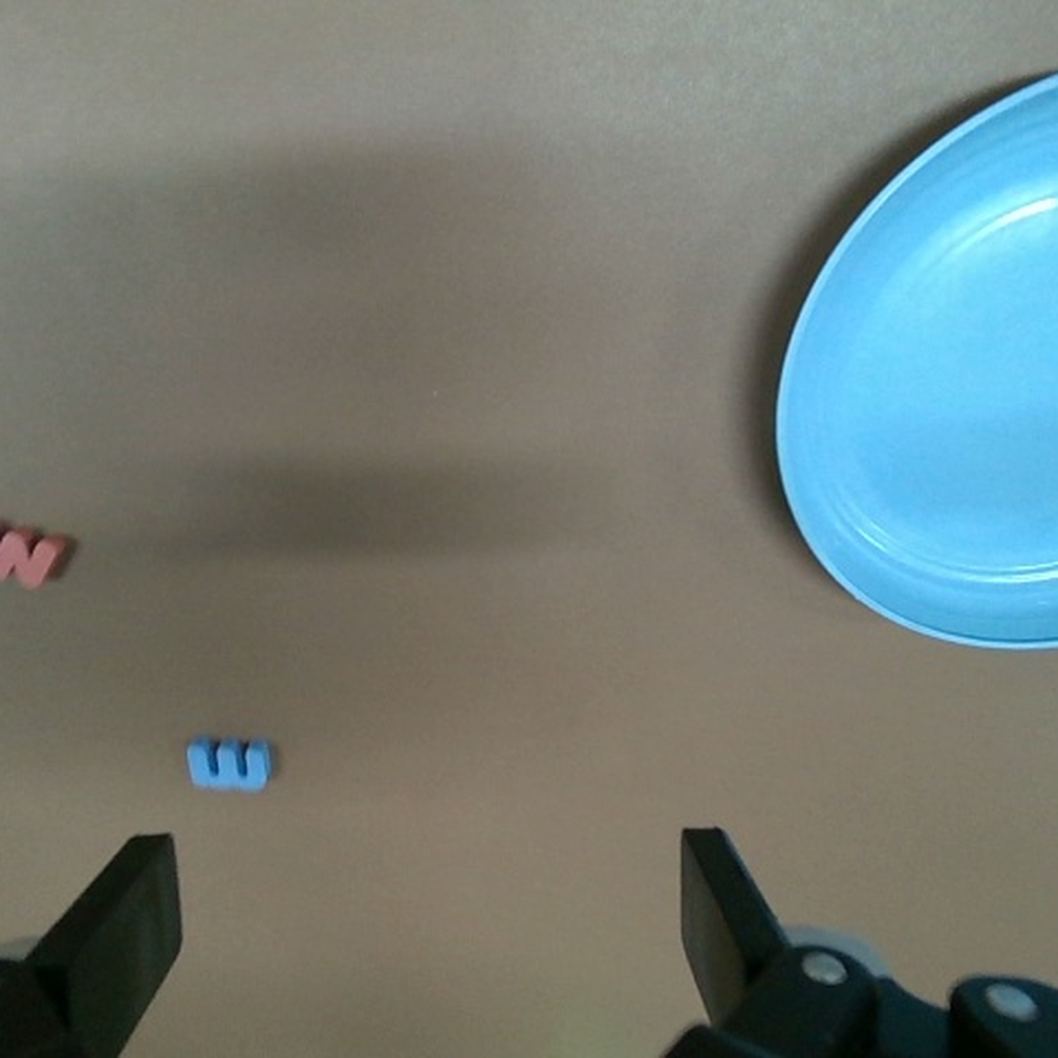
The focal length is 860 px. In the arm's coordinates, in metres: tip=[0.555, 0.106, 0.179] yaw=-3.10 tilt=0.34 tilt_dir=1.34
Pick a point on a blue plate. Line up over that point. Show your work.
Blue plate: pixel (1001, 375)
Where the gripper would land: (499, 486)
Gap right in the picture ≈ 0.173 m
Gap up in the picture ≈ 0.048 m
Picture right, in the arm's axes = (cos(yaw), sin(yaw)) = (cos(-3.10), sin(-3.10)) = (-0.999, -0.042)
Picture up, in the arm's axes = (-sin(yaw), cos(yaw)) = (0.042, -0.999)
Move = gap right × picture right + gap up × picture up = 0.173 × (-0.999, -0.042) + 0.048 × (0.042, -0.999) = (-0.171, -0.055) m
Target = tip + move = (0.555, 0.106) + (-0.171, -0.055) = (0.384, 0.051) m
Length of the move = √((-0.171)² + (-0.055)²) = 0.180 m
Lined up already (within 0.02 m)? 0.180 ≥ 0.02, so no
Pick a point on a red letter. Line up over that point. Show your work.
Red letter: pixel (18, 552)
Where the gripper would land: (499, 486)
Gap right in the picture ≈ -0.197 m
Gap up in the picture ≈ -0.031 m
Picture right, in the arm's axes = (cos(yaw), sin(yaw)) = (cos(-3.10), sin(-3.10)) = (-0.999, -0.042)
Picture up, in the arm's axes = (-sin(yaw), cos(yaw)) = (0.042, -0.999)
Move = gap right × picture right + gap up × picture up = -0.197 × (-0.999, -0.042) + (-0.031) × (0.042, -0.999) = (0.196, 0.039) m
Target = tip + move = (0.555, 0.106) + (0.196, 0.039) = (0.751, 0.145) m
Length of the move = √(0.196² + 0.039²) = 0.200 m
Lined up already (within 0.02 m)? 0.200 ≥ 0.02, so no
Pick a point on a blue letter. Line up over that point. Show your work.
Blue letter: pixel (232, 761)
Where the gripper would land: (499, 486)
Gap right in the picture ≈ -0.122 m
Gap up in the picture ≈ -0.136 m
Picture right, in the arm's axes = (cos(yaw), sin(yaw)) = (cos(-3.10), sin(-3.10)) = (-0.999, -0.042)
Picture up, in the arm's axes = (-sin(yaw), cos(yaw)) = (0.042, -0.999)
Move = gap right × picture right + gap up × picture up = -0.122 × (-0.999, -0.042) + (-0.136) × (0.042, -0.999) = (0.116, 0.141) m
Target = tip + move = (0.555, 0.106) + (0.116, 0.141) = (0.671, 0.247) m
Length of the move = √(0.116² + 0.141²) = 0.183 m
Lined up already (within 0.02 m)? 0.183 ≥ 0.02, so no
